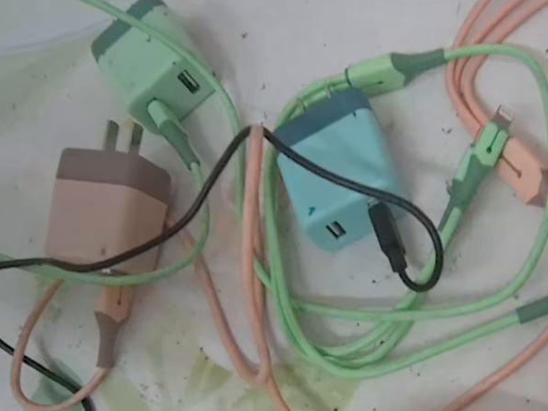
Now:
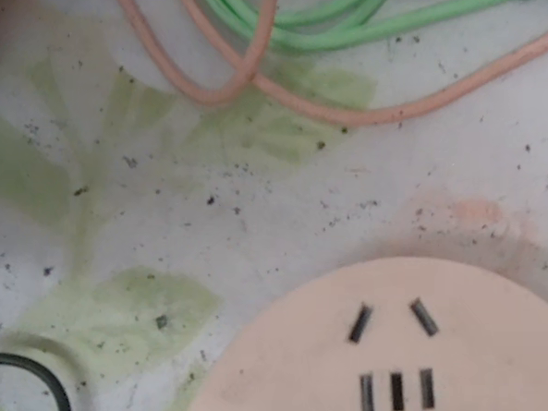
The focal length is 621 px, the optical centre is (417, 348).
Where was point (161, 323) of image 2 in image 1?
out of view
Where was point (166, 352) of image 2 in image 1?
out of view
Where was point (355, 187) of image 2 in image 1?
out of view
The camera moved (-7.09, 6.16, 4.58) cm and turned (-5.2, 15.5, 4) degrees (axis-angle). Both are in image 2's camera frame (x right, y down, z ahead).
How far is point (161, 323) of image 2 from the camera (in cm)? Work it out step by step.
Match in image 1: out of view, so can't triangulate
Estimated depth ≈ 16.5 cm
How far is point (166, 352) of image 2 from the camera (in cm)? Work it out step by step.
Match in image 1: out of view, so can't triangulate
Estimated depth ≈ 16.4 cm
